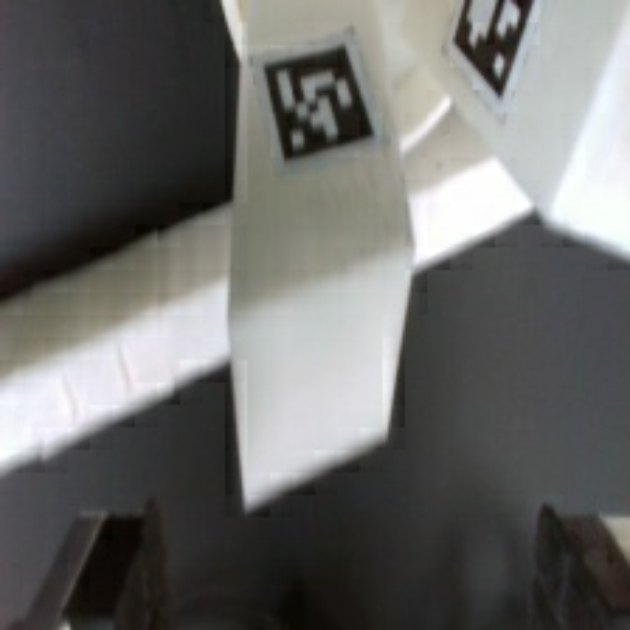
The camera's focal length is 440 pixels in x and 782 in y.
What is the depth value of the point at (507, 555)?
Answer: 350 mm.
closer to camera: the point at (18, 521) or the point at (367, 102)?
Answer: The point at (367, 102).
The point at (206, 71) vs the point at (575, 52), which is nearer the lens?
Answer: The point at (575, 52).
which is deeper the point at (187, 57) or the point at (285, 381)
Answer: The point at (187, 57).
